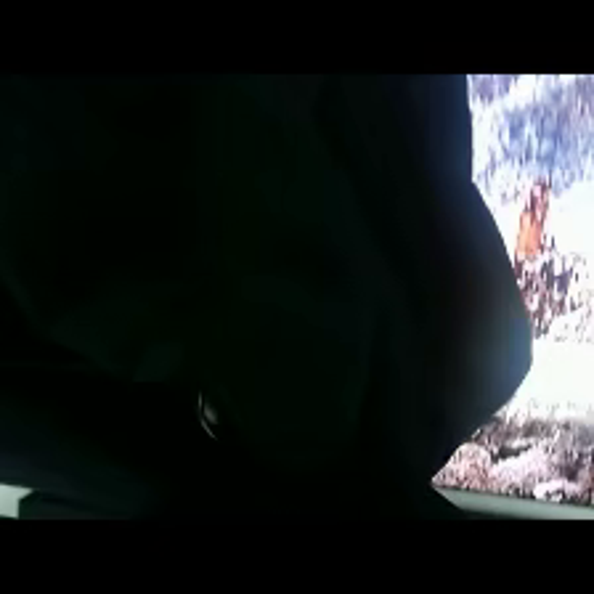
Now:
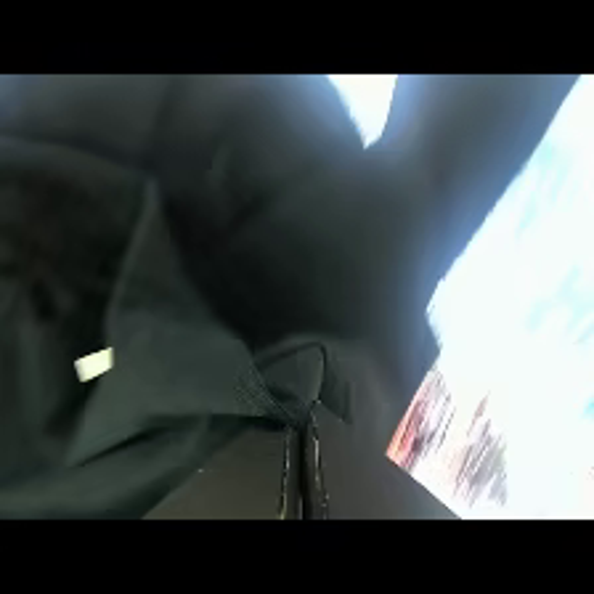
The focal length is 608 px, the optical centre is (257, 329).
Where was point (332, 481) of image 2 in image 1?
on the gripper
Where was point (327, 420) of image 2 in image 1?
on the gripper
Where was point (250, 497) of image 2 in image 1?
on the gripper
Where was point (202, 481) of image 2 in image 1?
on the gripper
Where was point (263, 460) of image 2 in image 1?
on the gripper
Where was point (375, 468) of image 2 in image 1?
on the gripper
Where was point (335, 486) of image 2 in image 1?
on the gripper
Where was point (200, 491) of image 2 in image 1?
on the gripper
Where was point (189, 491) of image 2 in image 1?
on the gripper
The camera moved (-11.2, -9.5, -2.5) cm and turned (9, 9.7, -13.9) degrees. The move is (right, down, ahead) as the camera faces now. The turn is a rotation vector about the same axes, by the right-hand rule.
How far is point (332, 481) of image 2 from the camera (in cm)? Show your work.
In image 1: it moves with the camera, so can't triangulate
Depth ≈ 11.4 cm
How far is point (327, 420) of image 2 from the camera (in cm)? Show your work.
In image 1: it moves with the camera, so can't triangulate
Depth ≈ 14.7 cm
